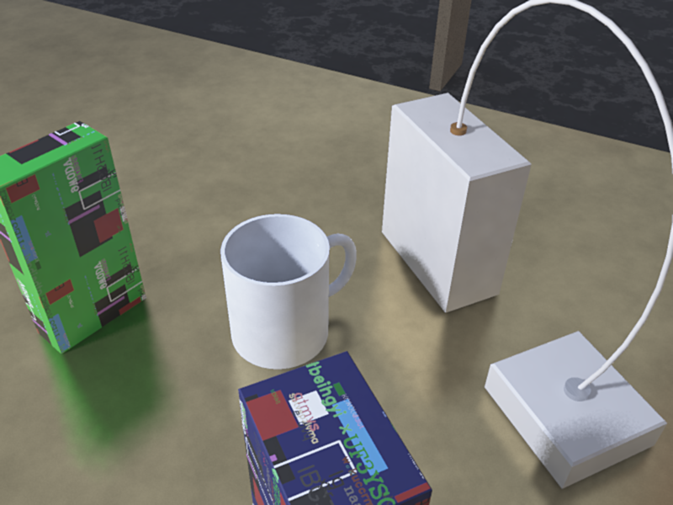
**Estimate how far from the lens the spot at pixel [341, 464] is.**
0.322 m

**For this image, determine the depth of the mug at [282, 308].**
0.533 m

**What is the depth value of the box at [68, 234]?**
0.537 m

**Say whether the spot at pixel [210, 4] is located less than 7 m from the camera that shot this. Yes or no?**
yes

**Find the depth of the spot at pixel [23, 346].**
0.596 m

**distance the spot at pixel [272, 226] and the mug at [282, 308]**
0.086 m

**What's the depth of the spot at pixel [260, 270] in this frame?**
0.614 m

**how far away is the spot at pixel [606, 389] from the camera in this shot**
0.530 m

